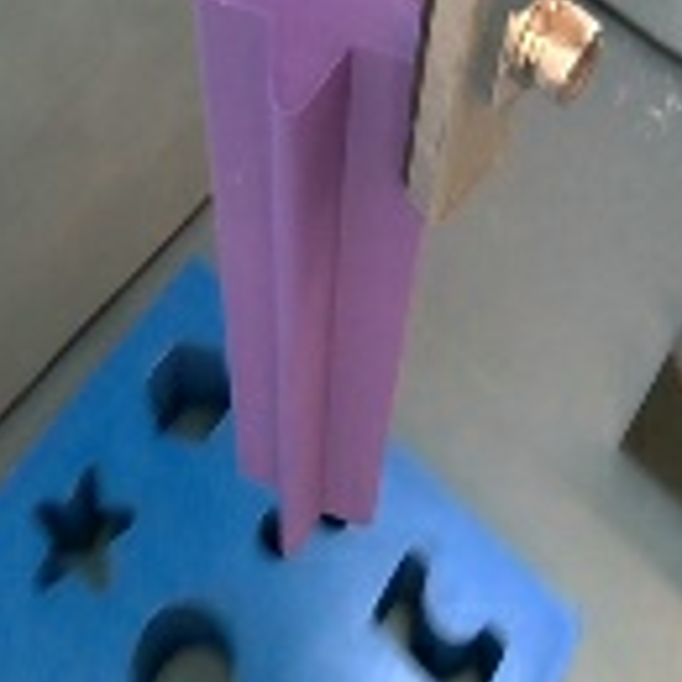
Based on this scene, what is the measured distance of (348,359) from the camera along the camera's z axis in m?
0.19

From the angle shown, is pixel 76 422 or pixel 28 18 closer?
pixel 76 422

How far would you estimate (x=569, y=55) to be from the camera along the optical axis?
0.10 meters

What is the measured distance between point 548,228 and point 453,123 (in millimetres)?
414

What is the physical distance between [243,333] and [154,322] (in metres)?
0.22

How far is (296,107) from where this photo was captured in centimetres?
12.7

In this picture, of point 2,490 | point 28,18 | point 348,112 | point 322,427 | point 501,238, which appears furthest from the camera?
point 501,238

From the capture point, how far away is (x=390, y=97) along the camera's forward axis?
13.6 centimetres

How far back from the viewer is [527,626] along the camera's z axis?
14.25 inches

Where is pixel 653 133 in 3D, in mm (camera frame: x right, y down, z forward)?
(207, -104, 548)

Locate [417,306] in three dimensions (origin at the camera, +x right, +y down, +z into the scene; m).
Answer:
(0.044, -0.016, 0.482)

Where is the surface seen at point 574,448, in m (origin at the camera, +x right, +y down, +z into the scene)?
(0.124, 0.042, 0.452)

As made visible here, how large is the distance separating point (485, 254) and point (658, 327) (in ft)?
0.34

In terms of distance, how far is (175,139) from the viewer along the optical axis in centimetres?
48.0

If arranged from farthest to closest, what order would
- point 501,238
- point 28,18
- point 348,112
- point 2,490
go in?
point 501,238 → point 28,18 → point 2,490 → point 348,112

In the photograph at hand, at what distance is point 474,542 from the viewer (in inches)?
14.77

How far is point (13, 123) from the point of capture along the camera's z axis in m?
0.42

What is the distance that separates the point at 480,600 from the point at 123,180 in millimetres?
257

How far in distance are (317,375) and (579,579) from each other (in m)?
0.28

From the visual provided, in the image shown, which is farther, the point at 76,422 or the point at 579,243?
the point at 579,243

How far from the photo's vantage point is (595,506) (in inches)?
17.35

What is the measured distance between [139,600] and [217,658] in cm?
5.3
